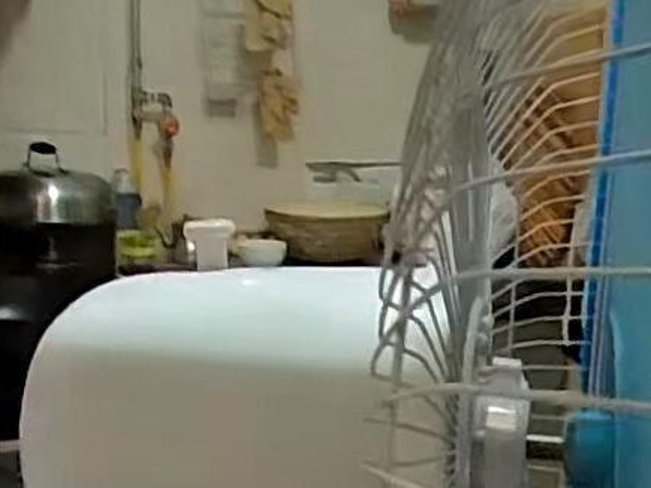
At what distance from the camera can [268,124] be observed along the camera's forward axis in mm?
2854

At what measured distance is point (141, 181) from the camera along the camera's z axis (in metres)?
2.625

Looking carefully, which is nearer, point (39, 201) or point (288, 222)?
point (39, 201)

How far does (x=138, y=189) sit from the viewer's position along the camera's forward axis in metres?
2.605

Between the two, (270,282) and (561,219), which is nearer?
(270,282)

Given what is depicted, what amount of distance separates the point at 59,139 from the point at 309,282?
2313mm

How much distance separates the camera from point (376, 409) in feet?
0.861

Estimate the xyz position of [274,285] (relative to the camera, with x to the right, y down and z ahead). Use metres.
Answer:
(-0.018, 0.015, 0.322)

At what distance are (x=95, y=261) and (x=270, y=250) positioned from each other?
847 millimetres

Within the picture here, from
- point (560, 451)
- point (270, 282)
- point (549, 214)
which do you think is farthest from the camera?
point (549, 214)

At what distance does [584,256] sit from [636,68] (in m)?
0.122

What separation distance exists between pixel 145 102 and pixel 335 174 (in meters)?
0.636

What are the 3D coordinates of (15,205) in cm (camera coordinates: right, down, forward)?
(-57.9, -7.1, 170.4)

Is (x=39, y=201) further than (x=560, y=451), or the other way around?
(x=39, y=201)

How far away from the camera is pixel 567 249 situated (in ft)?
1.529

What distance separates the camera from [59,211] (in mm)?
1705

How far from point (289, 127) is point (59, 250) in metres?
1.353

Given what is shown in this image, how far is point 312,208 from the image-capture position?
8.503 ft

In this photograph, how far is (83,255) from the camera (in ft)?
5.697

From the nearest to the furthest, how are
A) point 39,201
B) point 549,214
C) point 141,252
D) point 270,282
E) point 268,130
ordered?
point 270,282
point 549,214
point 39,201
point 141,252
point 268,130

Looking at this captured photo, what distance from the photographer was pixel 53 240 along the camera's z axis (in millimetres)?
1708

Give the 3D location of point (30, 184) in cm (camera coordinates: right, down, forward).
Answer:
(-57.0, -11.4, 176.4)
